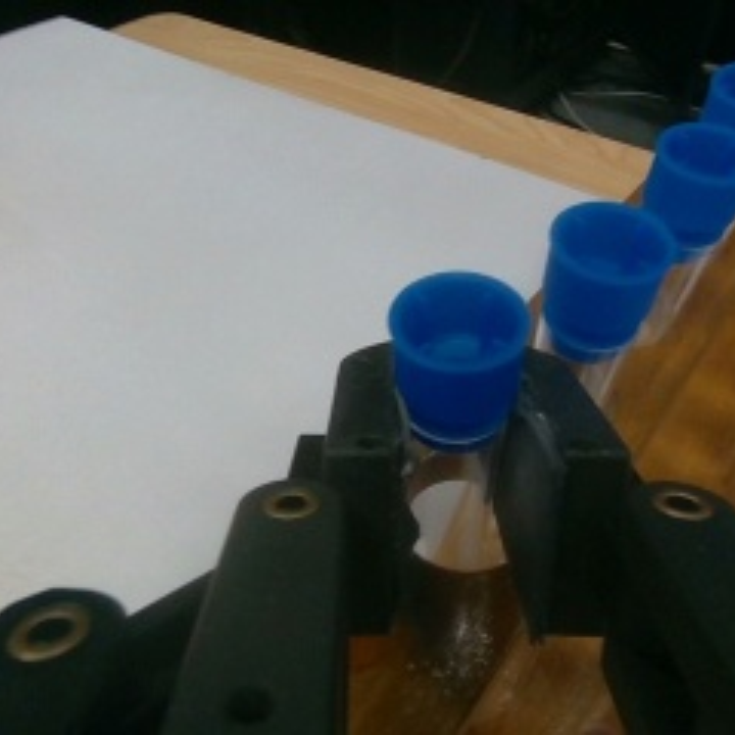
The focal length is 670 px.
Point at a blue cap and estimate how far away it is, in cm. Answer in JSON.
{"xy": [457, 316], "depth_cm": 8.2}
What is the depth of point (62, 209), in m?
0.332
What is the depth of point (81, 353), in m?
0.258
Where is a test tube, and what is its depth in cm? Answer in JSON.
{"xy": [708, 160], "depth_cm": 10.8}
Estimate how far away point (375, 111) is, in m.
0.442
